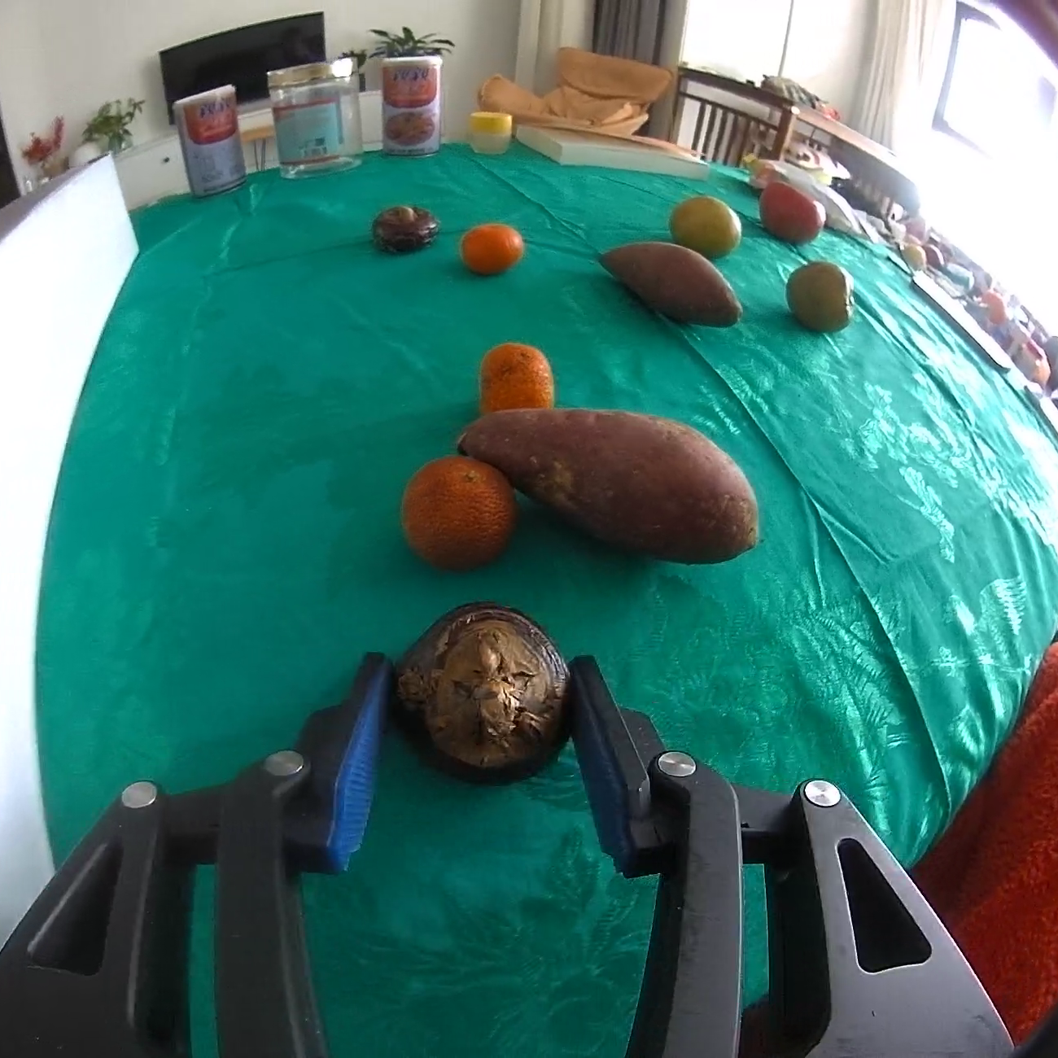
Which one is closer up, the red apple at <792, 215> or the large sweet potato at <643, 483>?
the large sweet potato

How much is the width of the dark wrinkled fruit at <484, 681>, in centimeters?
3.9 centimeters

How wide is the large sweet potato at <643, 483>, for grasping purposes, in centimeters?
3.6 centimeters

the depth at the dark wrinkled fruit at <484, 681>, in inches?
4.0 inches

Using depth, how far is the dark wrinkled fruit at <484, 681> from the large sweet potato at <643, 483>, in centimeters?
6.8 centimeters

